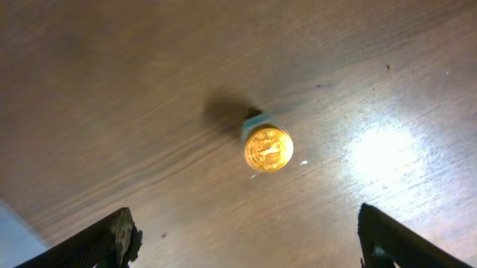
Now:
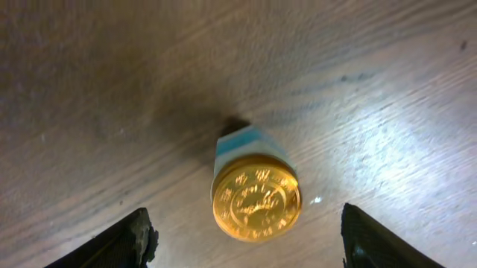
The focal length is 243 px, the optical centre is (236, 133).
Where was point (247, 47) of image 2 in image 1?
[262, 68]
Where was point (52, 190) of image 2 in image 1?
[141, 153]
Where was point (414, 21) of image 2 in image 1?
[358, 53]
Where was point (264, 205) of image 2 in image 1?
[273, 150]
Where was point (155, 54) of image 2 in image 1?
[210, 71]
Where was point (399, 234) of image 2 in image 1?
[360, 187]
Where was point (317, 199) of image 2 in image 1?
[304, 162]
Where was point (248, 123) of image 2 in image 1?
[262, 111]
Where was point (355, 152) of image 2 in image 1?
[328, 131]
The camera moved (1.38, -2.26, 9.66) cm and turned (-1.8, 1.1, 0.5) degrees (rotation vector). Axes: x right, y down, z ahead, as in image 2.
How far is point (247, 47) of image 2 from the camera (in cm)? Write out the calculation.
Same point in image 1: (262, 68)
Lens distortion: small
Corrected for the turn = (262, 68) rotated by (1.8, -1.1, -0.5) degrees = (257, 60)
Disparity in y = 60 - 47 = 13 px
Pixels from centre = 60 - 133 = -73 px
Depth = (focal length * move down - pixels from centre * move ahead) / disparity = (243 * (-2.26) - (-73) * 9.66) / 13 = (-549.18 - (-705.18)) / 13 = 156 / 13 = 12.0 cm
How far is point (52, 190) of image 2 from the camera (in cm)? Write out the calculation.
Same point in image 1: (141, 153)
Lens distortion: small
Corrected for the turn = (141, 153) rotated by (1.8, -1.1, -0.5) degrees = (136, 146)
Disparity in x = 136 - 52 = 84 px
Pixels from centre = 136 - 236 = -100 px
Depth = (focal length * move right - pixels from centre * move ahead) / disparity = (243 * 1.38 - (-100) * 9.66) / 84 = (335.34 - (-966)) / 84 = 1301.34 / 84 = 15.5 cm
